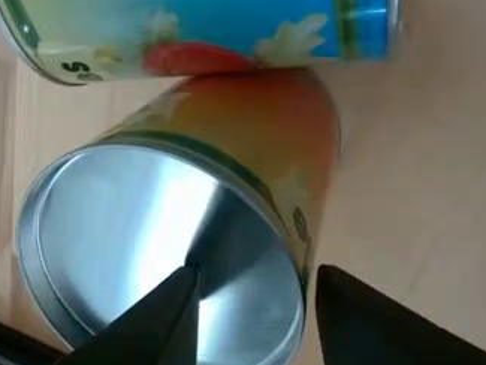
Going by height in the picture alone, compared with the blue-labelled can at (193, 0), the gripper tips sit lower.
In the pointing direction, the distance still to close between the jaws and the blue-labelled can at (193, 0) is 18 mm.
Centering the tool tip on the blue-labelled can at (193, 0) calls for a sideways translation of 14 mm left.
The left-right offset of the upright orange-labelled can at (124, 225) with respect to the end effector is 28 mm left.
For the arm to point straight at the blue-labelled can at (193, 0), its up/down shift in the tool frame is 60 mm up.
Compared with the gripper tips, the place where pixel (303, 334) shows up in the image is lower.
